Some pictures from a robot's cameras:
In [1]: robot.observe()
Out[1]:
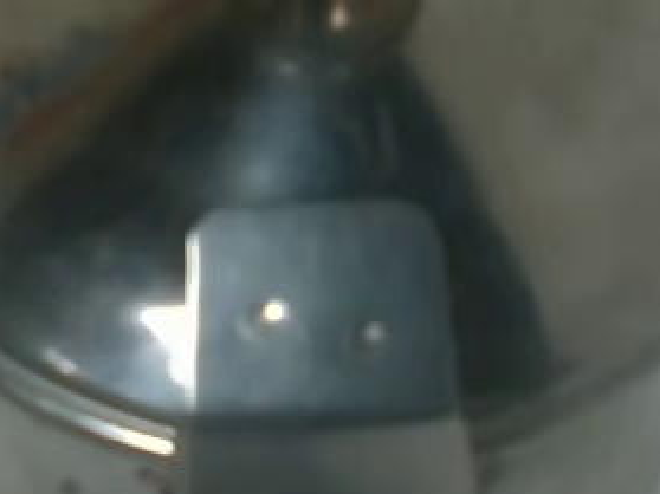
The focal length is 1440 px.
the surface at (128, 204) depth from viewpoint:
0.124 metres
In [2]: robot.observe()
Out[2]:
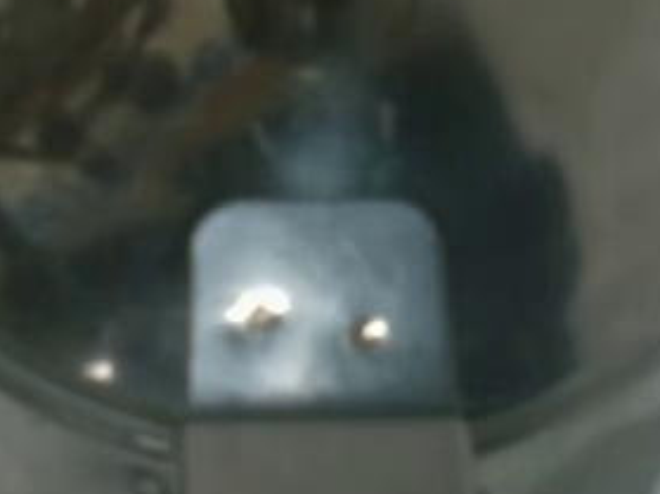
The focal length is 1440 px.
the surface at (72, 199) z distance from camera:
0.124 metres
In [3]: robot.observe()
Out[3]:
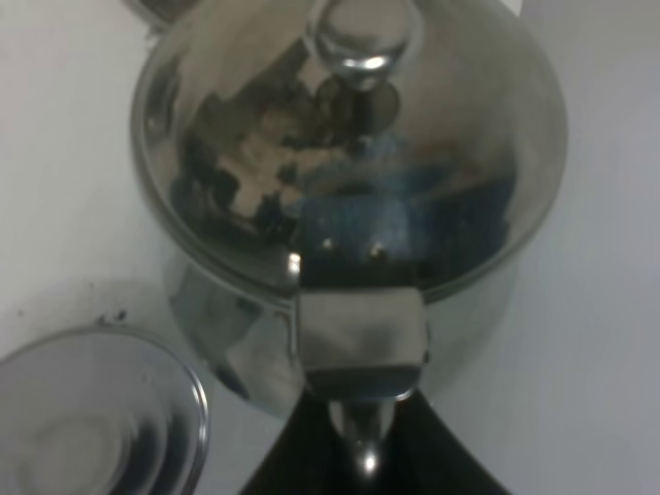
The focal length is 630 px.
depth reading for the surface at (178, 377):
0.227 metres
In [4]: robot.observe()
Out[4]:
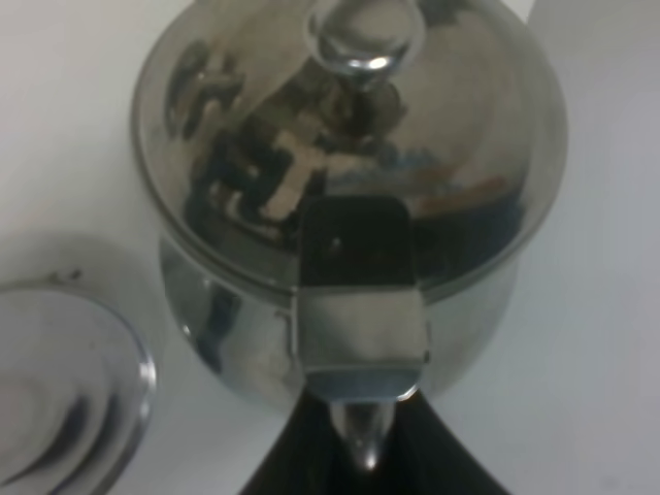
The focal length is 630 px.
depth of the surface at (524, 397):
0.333 metres
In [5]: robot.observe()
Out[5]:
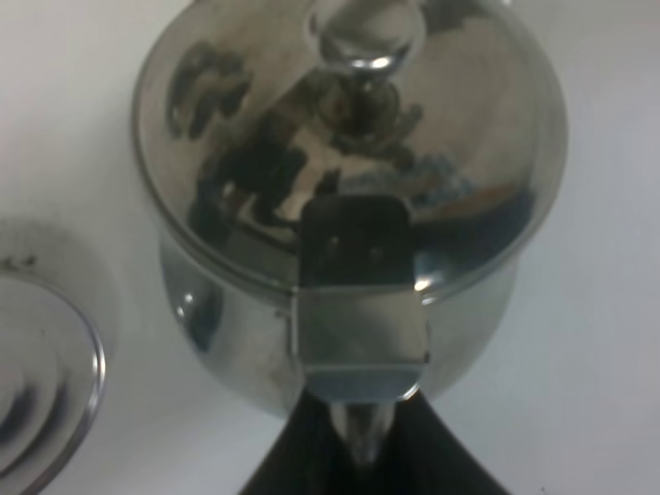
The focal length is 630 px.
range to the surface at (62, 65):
0.177 metres
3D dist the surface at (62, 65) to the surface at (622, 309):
0.267 metres
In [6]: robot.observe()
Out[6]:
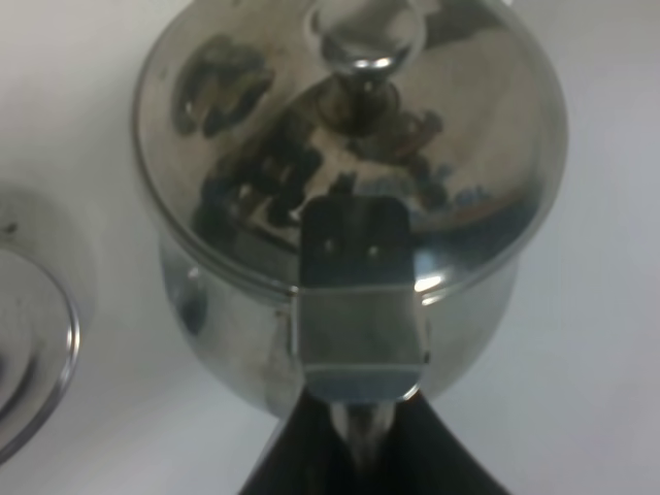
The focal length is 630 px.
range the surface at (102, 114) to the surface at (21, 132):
0.024 metres
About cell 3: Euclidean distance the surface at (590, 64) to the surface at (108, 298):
0.285 metres
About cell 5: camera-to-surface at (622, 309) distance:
0.310 metres
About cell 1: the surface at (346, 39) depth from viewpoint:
0.127 metres
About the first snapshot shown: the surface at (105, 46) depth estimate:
0.128 metres
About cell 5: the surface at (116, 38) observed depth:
0.186 metres
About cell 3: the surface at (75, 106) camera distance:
0.190 metres
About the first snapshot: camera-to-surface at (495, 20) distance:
0.132 metres
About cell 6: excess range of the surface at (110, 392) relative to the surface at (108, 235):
0.034 metres
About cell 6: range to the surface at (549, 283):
0.330 metres
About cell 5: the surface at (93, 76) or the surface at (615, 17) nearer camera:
the surface at (93, 76)
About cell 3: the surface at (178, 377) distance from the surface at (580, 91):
0.266 metres
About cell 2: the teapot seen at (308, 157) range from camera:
0.123 metres
